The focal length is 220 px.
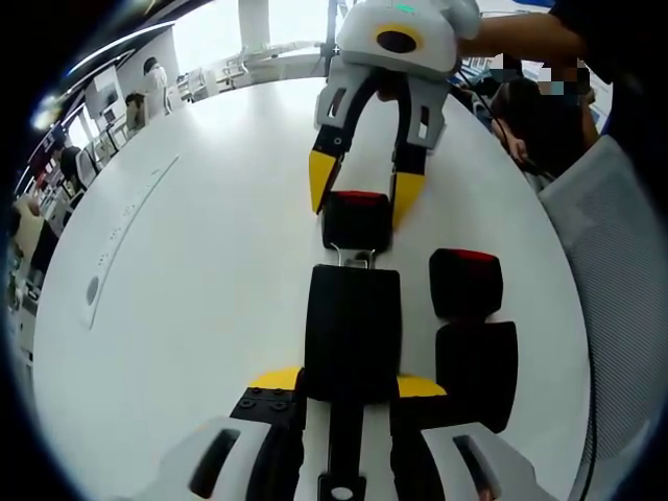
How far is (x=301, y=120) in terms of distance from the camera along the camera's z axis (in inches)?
11.09

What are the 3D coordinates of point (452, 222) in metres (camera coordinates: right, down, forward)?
(0.099, -0.041, 0.186)

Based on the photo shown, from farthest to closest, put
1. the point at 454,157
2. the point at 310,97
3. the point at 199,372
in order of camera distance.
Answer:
the point at 310,97 → the point at 454,157 → the point at 199,372

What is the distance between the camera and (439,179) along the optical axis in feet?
0.712

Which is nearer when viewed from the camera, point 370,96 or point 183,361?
point 183,361

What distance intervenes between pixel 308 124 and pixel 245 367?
31.3 centimetres

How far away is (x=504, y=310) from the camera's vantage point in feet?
0.478

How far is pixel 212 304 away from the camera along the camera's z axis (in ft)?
0.468

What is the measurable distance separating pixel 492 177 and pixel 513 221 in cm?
7.9

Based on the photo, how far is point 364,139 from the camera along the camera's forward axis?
0.252 m

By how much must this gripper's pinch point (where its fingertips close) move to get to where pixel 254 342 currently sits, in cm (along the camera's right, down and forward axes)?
(-6.5, -0.8, 1.6)

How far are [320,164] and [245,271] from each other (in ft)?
0.328

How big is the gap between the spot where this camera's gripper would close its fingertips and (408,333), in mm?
46

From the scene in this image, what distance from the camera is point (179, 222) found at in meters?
0.180

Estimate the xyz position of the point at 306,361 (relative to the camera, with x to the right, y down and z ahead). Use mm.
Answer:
(-20, 49, 105)

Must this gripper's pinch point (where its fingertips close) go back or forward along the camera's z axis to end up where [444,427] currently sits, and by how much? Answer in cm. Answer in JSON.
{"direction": "back", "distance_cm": 6.0}

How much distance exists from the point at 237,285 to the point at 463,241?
19.2cm

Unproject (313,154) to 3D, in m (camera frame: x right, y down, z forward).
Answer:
(-0.025, -0.086, 0.152)

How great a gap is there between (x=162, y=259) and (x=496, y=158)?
0.469 m

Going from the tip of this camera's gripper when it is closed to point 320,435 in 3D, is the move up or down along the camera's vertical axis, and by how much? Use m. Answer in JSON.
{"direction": "down", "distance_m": 0.044}

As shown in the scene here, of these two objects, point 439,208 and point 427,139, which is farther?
point 439,208

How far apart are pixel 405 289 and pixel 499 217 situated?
0.494ft

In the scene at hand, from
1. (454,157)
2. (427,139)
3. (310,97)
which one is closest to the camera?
(427,139)

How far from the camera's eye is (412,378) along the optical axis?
0.102m

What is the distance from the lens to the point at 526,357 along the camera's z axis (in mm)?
125

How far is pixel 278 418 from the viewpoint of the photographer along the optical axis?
0.062m

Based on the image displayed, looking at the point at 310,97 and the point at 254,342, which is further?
the point at 310,97
